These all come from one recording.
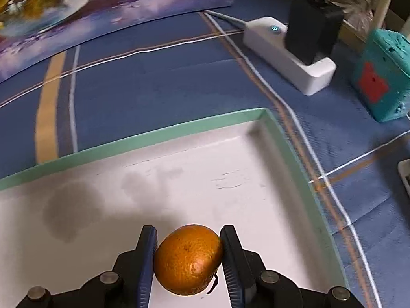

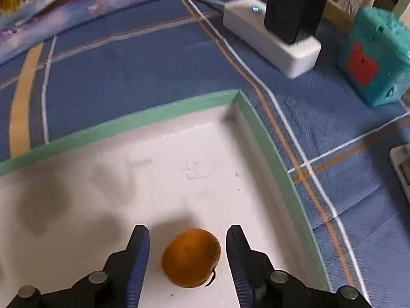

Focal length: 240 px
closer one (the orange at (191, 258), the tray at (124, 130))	the orange
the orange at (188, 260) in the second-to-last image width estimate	0.03 m
